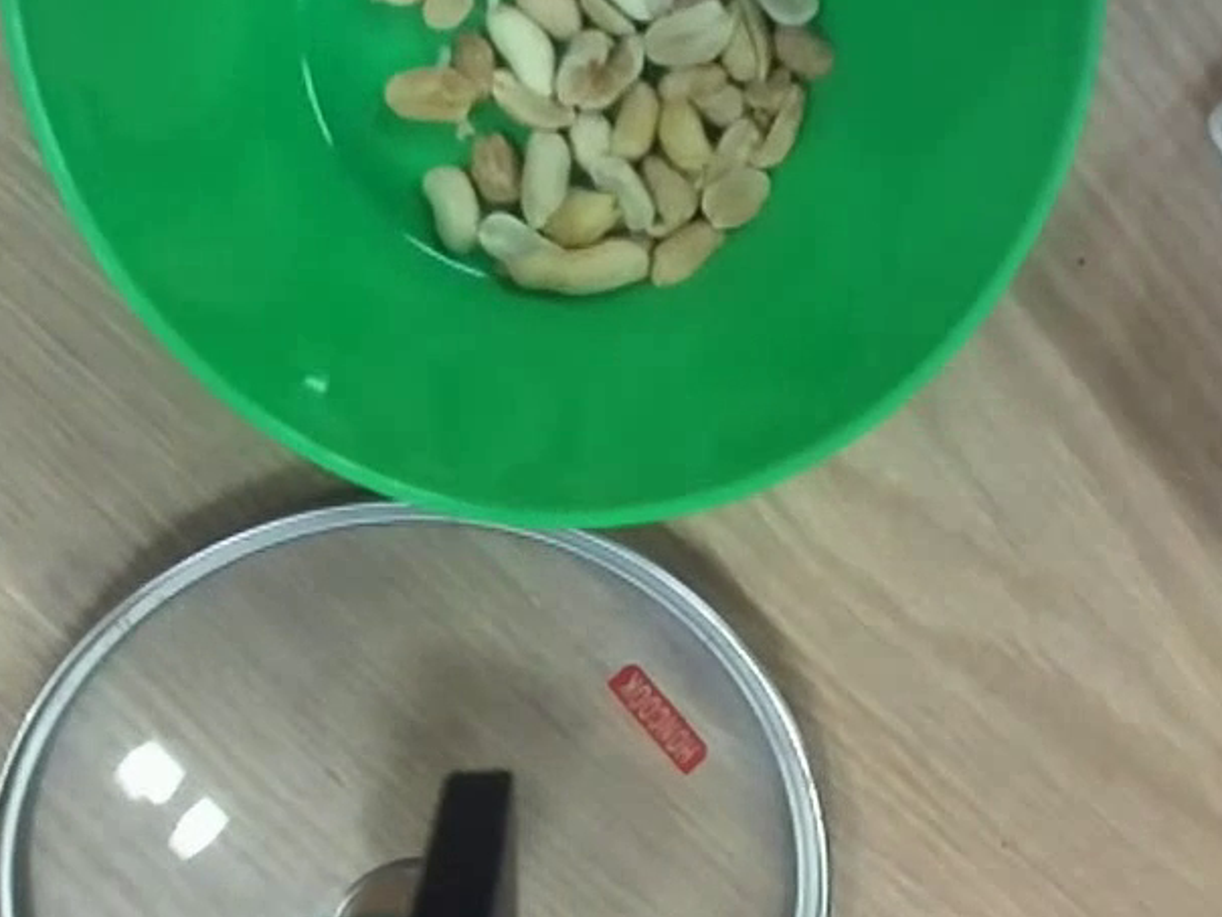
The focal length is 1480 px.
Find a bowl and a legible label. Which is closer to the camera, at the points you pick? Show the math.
Bowl: at (514, 405), depth ≈ 25.1 cm
Legible label: at (630, 685), depth ≈ 31.5 cm
Compare the depths: 25.1 < 31.5
Answer: bowl
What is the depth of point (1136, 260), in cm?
30.5
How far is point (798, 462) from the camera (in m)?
0.227
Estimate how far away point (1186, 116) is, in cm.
29.6
